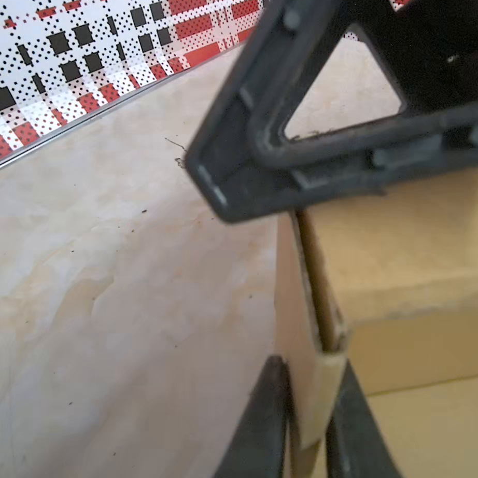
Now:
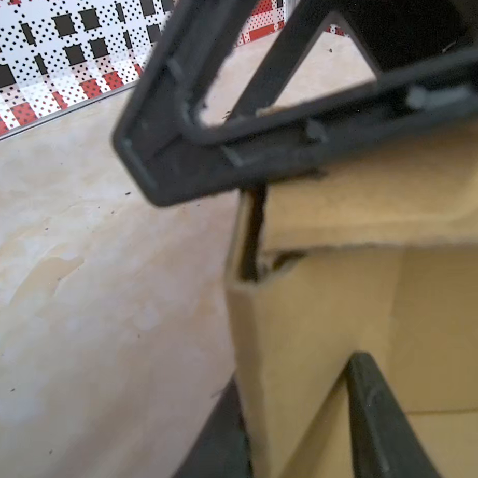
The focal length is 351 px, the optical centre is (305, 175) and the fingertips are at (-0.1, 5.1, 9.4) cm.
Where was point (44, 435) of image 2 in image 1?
[105, 440]
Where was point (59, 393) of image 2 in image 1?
[113, 403]
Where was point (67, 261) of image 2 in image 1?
[97, 281]
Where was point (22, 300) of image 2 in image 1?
[63, 322]
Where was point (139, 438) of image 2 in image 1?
[186, 437]
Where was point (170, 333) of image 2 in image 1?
[203, 340]
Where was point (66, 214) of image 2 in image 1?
[88, 236]
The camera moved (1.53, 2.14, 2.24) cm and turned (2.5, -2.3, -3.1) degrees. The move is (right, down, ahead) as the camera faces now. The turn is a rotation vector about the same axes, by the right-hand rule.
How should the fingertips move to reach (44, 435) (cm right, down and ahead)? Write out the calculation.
Match in image 1: (105, 440)
Lens distortion: small
Corrected for the turn = (105, 440) rotated by (-2.5, 2.3, 3.1) degrees = (102, 447)
Shift in x = 102 - 44 = 58 px
Pixels from centre = 102 - 305 = -203 px
Depth = (focal length * move right - pixels from centre * move ahead) / shift = (351 * 1.53 - (-203) * 2.24) / 58 = (537.03 - (-454.72)) / 58 = 991.75 / 58 = 17.1 cm
Right of the camera: about -12.7 cm
Down from the camera: about 11.9 cm
From the fingertips = (right, down, depth) - fingertips = (-12.7, 11.9, 17.1) - (-0.1, 5.1, 9.4) = (-12.6, 6.8, 7.7) cm
Would the fingertips close on that exact spot? no
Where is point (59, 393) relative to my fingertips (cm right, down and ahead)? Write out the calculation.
Match in image 1: (113, 403)
Lens distortion: small
Corrected for the turn = (113, 403) rotated by (-2.5, 2.3, 3.1) degrees = (113, 410)
Shift in x = 113 - 59 = 54 px
Pixels from centre = 113 - 305 = -192 px
Depth = (focal length * move right - pixels from centre * move ahead) / shift = (351 * 1.53 - (-192) * 2.24) / 54 = (537.03 - (-430.08)) / 54 = 967.11 / 54 = 17.9 cm
Right of the camera: about -12.6 cm
Down from the camera: about 10.4 cm
From the fingertips = (right, down, depth) - fingertips = (-12.6, 10.4, 17.9) - (-0.1, 5.1, 9.4) = (-12.5, 5.3, 8.5) cm
Would the fingertips close on that exact spot? no
